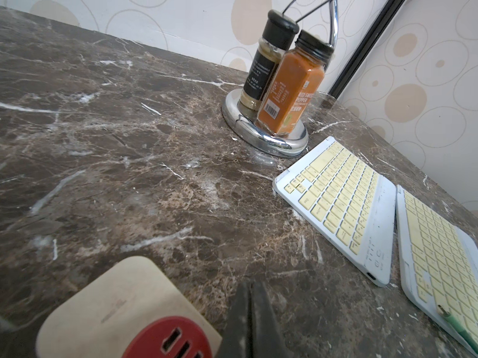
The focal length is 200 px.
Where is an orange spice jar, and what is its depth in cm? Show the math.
Position in the image: (298, 77)
Endpoints: (275, 75), (312, 96)
Apparent size = √((312 - 275)² + (96 - 75)²) = 43 px
Real size ≈ 5.1 cm
Depth = focal length × real size / apparent size = 200 × 5.1 / 43 = 23.7 cm
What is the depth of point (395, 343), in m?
0.163
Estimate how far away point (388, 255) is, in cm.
22.5
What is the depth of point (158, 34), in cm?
38.3
